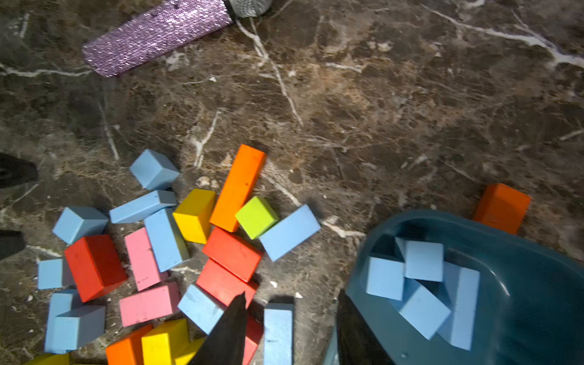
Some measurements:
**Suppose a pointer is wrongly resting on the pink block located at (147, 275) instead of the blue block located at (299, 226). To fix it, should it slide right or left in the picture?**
right

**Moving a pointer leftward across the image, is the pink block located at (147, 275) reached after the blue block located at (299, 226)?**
yes

